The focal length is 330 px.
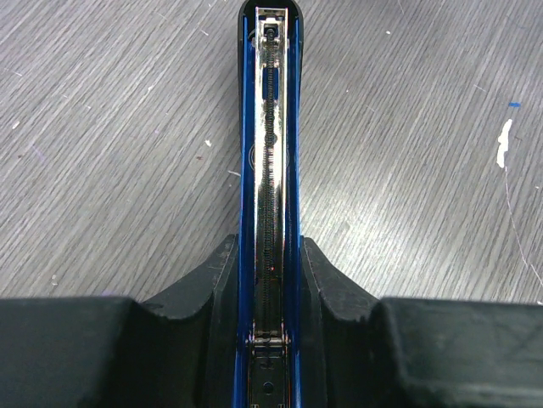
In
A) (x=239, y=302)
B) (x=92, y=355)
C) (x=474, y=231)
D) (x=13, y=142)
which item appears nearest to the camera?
(x=92, y=355)

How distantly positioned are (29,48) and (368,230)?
0.193 m

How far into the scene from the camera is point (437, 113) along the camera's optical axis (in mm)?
187

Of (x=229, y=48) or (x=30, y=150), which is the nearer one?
(x=30, y=150)

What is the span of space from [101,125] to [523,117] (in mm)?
235

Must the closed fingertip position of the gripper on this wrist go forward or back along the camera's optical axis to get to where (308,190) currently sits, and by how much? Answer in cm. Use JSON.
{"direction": "forward", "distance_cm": 1.9}

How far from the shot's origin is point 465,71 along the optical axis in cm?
19.4

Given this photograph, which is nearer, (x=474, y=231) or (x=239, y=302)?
(x=239, y=302)

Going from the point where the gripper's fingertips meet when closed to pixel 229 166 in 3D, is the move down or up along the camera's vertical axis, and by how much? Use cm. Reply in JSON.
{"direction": "up", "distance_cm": 3.6}

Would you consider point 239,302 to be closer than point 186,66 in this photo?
Yes

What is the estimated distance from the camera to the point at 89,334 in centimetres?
3.2

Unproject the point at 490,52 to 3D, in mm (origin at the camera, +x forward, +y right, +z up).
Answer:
(199, 133, 93)

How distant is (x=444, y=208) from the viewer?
17.6 cm

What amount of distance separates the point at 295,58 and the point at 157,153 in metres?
0.079

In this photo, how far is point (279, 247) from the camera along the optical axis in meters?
0.126

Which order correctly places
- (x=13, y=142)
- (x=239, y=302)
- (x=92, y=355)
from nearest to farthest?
(x=92, y=355) → (x=239, y=302) → (x=13, y=142)

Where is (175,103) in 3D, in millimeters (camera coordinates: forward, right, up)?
(169, -49, 52)

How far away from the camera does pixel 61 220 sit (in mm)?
152

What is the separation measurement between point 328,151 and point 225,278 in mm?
103

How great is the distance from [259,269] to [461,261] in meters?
0.114

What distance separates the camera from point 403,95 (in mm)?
186

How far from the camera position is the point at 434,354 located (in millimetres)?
31

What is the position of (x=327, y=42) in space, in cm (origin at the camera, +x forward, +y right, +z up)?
(18.6, 3.2, 9.2)

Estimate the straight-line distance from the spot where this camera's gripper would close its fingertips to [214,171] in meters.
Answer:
0.045

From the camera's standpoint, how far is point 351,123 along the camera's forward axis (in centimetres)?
17.9

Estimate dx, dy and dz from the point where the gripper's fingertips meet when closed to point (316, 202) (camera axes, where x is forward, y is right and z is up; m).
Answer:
(0.019, 0.025, 0.018)

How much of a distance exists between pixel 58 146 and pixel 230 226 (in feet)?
0.297
